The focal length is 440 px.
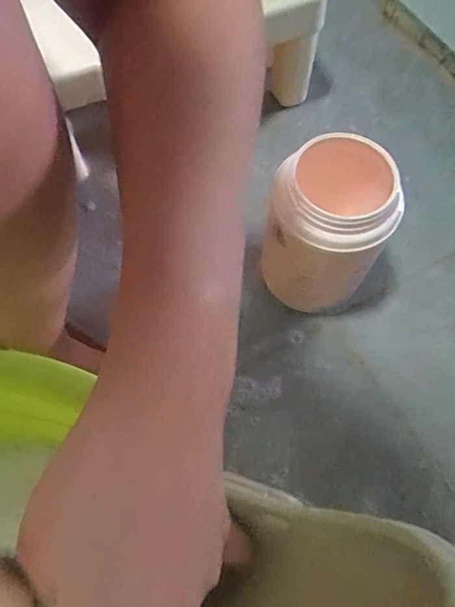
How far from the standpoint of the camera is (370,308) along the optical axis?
541mm

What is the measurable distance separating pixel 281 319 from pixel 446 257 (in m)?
0.238

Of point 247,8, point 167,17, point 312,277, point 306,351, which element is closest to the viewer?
point 247,8

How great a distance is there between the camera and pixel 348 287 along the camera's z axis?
46.9cm

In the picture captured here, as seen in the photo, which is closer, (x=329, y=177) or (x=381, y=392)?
(x=329, y=177)

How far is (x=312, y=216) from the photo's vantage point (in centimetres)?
38.6

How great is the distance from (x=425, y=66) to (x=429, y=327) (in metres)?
0.431

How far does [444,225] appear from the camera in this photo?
585mm

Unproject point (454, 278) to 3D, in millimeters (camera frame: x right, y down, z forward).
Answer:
(292, -32, 565)

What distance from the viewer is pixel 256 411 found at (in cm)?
50.0

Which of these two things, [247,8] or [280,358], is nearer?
[247,8]

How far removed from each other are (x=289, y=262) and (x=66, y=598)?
0.377 meters

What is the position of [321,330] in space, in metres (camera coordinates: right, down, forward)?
(0.114, 0.033, 0.532)

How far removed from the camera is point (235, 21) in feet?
0.672

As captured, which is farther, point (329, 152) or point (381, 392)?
point (381, 392)

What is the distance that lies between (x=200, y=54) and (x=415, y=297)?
0.427 m

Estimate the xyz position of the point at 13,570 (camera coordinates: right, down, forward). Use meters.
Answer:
(-0.081, 0.101, 0.167)

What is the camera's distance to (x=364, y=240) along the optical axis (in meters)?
0.390

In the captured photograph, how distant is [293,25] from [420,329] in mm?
401

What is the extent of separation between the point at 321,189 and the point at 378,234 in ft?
0.362

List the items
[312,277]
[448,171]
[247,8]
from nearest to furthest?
[247,8] → [312,277] → [448,171]

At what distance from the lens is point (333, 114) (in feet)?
2.122

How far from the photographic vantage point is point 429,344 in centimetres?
53.0
